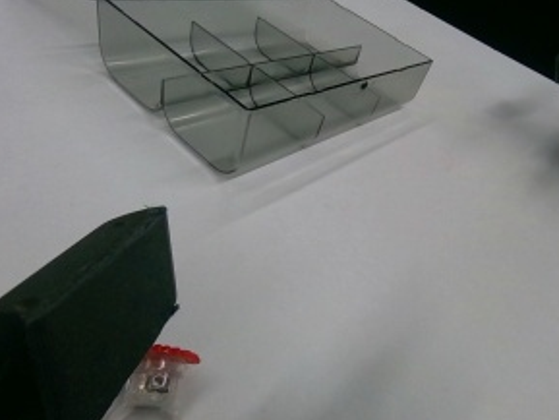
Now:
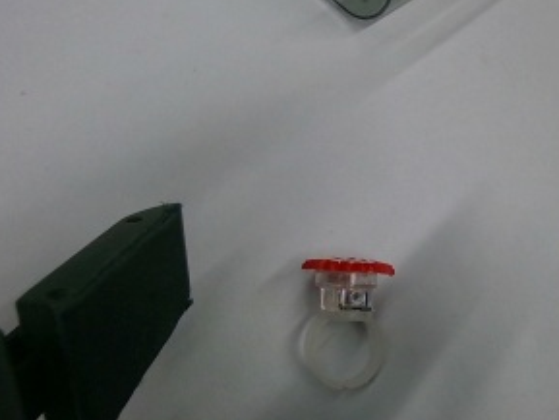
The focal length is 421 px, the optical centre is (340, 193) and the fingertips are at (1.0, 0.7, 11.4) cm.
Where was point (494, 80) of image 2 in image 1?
[334, 221]
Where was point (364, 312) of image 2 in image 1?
[162, 394]
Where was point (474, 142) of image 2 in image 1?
[310, 266]
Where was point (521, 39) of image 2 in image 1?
[361, 193]
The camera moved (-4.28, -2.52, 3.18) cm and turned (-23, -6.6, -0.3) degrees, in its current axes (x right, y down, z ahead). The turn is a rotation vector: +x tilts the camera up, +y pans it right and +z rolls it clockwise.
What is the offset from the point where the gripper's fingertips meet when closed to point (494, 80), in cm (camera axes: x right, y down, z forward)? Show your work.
Match in image 1: (334, 221)
Lens distortion: small
Corrected for the turn = (334, 221) rotated by (23, 6.6, 0.3) degrees = (385, 46)
Parallax in x = 385 - 494 = -109 px
Pixels from centre = 385 - 340 = 45 px
Depth = (focal length * move right - pixels from centre * move ahead) / parallax = (421 * (-4.28) - 45 * 3.18) / (-109) = (-1801.88 - 143.1) / (-109) = -1944.98 / (-109) = 17.8 cm
Right of the camera = (x - centre x) * depth / focal length = (494 - 340) * 17.8 / 421 = 6.5 cm
Down from the camera = (y - centre y) * depth / focal length = (80 - 193) * 17.8 / 421 = -4.8 cm
From the fingertips = (right, down, depth) - fingertips = (6.5, -4.8, 17.8) - (1.0, 0.7, 11.4) = (5.5, -5.5, 6.4) cm
Is that point where the fingertips would close? no
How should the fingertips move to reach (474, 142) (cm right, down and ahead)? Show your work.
Match in image 1: (310, 266)
Lens distortion: small
Corrected for the turn = (310, 266) rotated by (23, 6.6, 0.3) degrees = (359, 94)
Parallax in x = 359 - 474 = -115 px
Pixels from centre = 359 - 340 = 19 px
Depth = (focal length * move right - pixels from centre * move ahead) / parallax = (421 * (-4.28) - 19 * 3.18) / (-115) = (-1801.88 - 60.42) / (-115) = -1862.3 / (-115) = 16.2 cm
Right of the camera = (x - centre x) * depth / focal length = (474 - 340) * 16.2 / 421 = 5.2 cm
Down from the camera = (y - centre y) * depth / focal length = (142 - 193) * 16.2 / 421 = -2.0 cm
From the fingertips = (right, down, depth) - fingertips = (5.2, -2.0, 16.2) - (1.0, 0.7, 11.4) = (4.2, -2.7, 4.8) cm
Is that point where the fingertips would close? no
